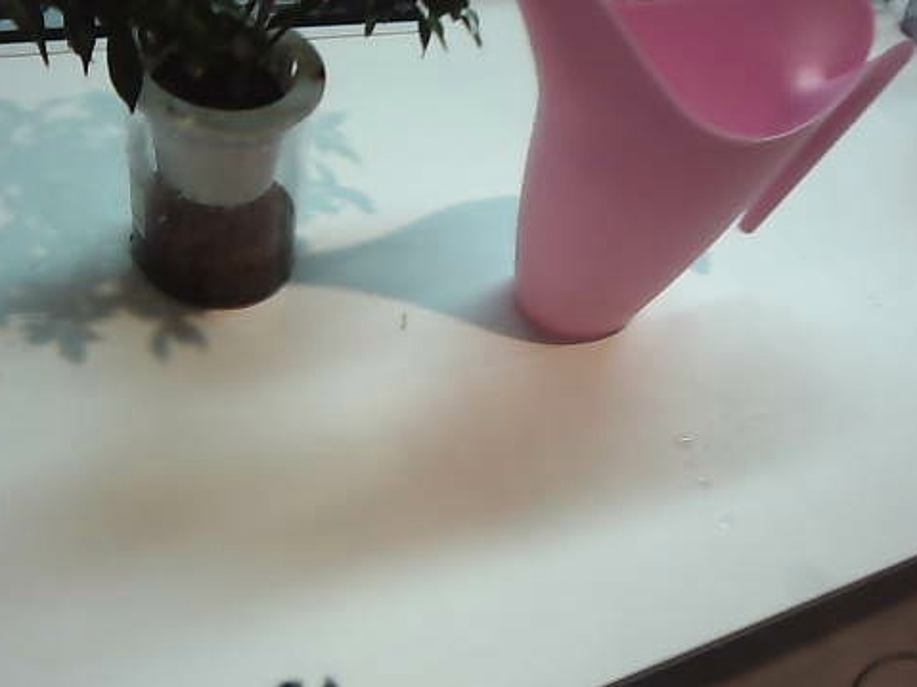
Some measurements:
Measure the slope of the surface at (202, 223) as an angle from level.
79 deg.

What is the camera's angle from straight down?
42 deg.

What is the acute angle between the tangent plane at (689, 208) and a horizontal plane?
82 deg.

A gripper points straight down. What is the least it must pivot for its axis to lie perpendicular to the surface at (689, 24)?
55 deg.

